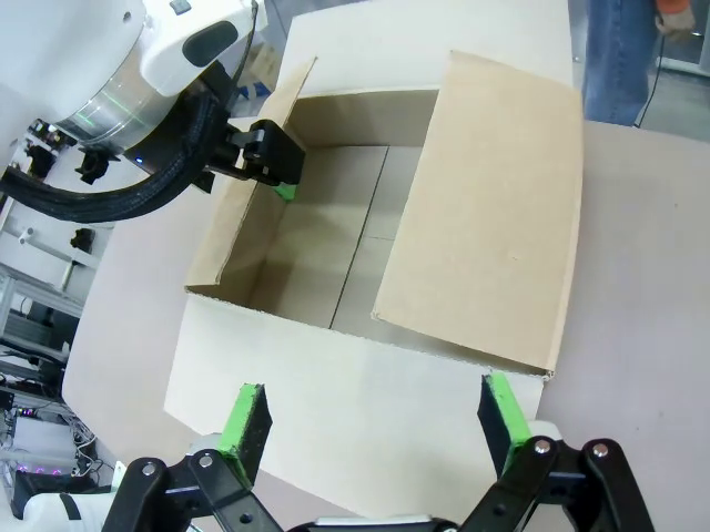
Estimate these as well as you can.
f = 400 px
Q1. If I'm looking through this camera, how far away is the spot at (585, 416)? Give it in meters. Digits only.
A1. 0.296

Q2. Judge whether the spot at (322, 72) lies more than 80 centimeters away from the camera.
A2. no

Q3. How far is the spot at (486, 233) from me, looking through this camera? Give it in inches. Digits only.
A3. 10.2

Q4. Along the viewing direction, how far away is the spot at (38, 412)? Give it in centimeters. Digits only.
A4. 151.0

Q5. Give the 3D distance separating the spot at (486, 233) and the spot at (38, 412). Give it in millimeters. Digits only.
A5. 2249

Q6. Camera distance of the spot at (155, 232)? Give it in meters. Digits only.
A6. 0.615

